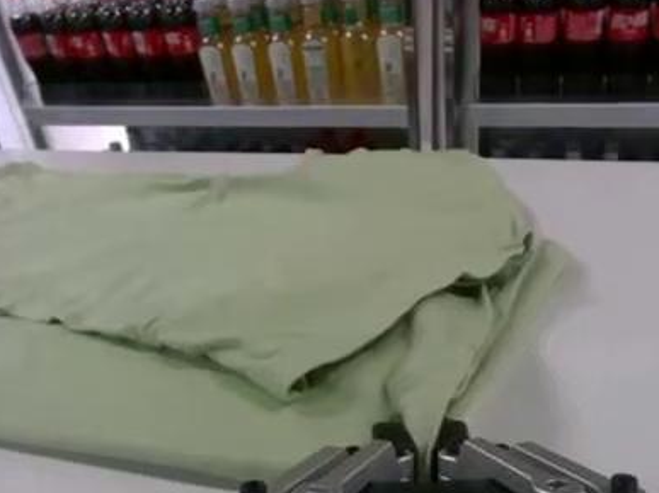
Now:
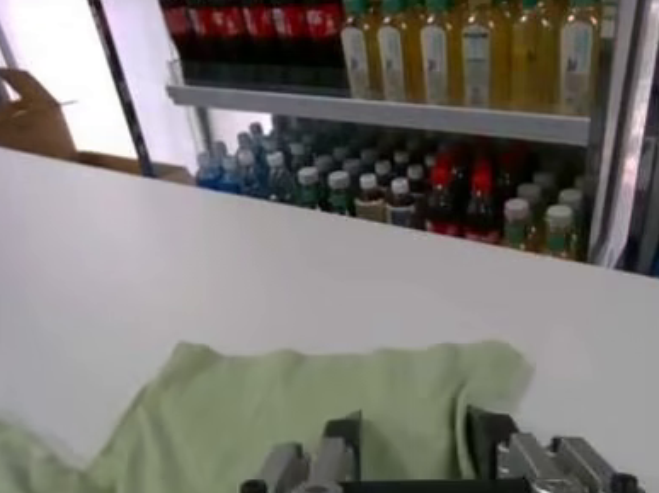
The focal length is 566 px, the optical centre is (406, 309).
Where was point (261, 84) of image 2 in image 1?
[125, 99]
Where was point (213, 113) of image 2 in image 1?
[54, 144]
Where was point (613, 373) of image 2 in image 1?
[421, 177]
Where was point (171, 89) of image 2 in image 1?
[29, 111]
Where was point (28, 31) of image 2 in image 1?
out of view
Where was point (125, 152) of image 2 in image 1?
out of view
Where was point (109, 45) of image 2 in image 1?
out of view
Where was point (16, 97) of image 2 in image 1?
out of view
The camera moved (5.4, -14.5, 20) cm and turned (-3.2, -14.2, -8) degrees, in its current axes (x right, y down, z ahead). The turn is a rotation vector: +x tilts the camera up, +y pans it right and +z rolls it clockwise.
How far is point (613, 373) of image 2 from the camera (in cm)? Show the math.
Match in image 1: (421, 177)
Lens distortion: small
Corrected for the turn = (421, 177) rotated by (3.2, 14.2, 8) degrees = (588, 150)
Parallax in y = 150 − 373 = -223 px
Pixels from centre = 150 − 309 = -159 px
Depth = (focal length × move down − pixels from centre × move ahead) / parallax = (566 × (-14.5) − (-159) × 20) / (-223) = (-8207 − (-3180)) / (-223) = -5027 / (-223) = 22.5 cm
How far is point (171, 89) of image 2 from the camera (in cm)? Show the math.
Match in image 1: (29, 111)
Lens distortion: small
Corrected for the turn = (29, 111) rotated by (3.2, 14.2, 8) degrees = (229, 63)
Parallax in x = 229 − 171 = 58 px
Pixels from centre = 229 − 406 = -177 px
Depth = (focal length × move right − pixels from centre × move ahead) / parallax = (566 × 5.4 − (-177) × 20) / 58 = (3056.4 − (-3540)) / 58 = 6596.4 / 58 = 113.7 cm
